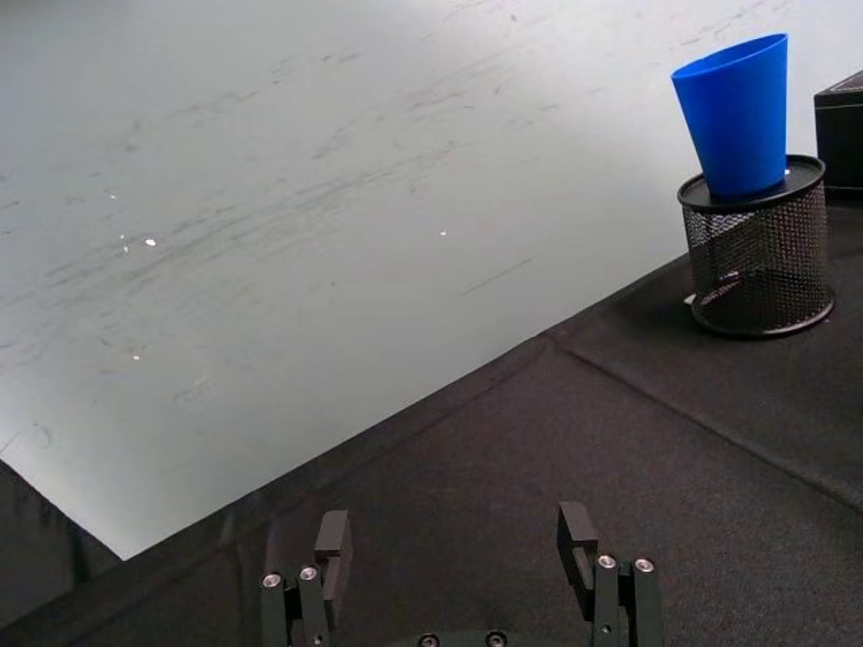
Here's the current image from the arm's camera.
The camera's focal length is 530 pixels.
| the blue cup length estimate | 9 cm |
